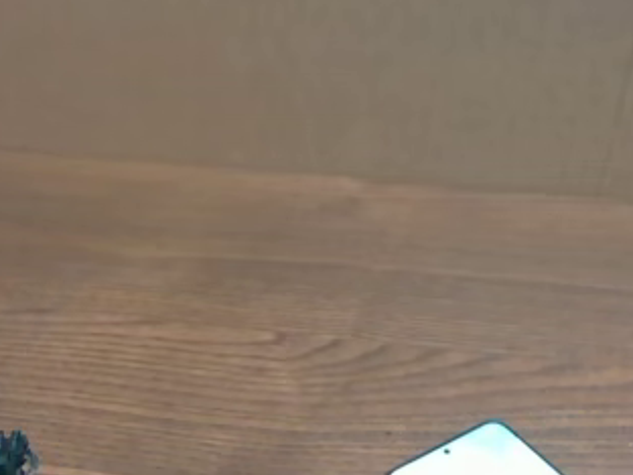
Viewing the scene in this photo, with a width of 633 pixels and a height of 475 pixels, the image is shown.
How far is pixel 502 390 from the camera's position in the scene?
36.5 centimetres

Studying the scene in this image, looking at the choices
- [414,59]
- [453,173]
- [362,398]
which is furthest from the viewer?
[453,173]

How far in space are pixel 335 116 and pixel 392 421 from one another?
1.115 feet

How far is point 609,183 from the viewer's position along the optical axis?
59.4cm

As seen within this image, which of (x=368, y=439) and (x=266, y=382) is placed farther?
(x=266, y=382)

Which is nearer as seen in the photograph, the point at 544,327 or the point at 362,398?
the point at 362,398

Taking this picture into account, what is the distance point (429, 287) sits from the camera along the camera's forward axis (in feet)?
1.51

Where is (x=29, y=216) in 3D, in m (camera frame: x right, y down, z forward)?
(-0.233, -0.017, 0.551)

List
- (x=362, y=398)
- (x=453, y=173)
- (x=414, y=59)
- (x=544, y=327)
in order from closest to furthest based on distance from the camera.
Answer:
(x=362, y=398), (x=544, y=327), (x=414, y=59), (x=453, y=173)

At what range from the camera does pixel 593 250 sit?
1.670 ft

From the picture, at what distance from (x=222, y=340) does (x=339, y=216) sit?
7.51 inches

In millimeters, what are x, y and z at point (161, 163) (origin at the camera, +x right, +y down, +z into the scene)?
(-150, -72, 655)

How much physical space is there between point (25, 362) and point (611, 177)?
0.50 metres

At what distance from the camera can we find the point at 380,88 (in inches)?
23.35

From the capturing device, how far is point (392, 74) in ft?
1.92

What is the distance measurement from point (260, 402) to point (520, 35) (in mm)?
384

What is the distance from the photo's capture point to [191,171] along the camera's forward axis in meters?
0.64

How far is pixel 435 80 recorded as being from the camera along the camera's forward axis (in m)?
0.58

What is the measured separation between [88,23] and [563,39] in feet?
1.38

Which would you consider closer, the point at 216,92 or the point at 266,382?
the point at 266,382

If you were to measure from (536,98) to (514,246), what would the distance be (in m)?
0.15

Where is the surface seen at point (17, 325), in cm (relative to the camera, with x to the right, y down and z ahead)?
(-18.4, 5.5, 41.6)

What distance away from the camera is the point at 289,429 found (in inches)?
13.28
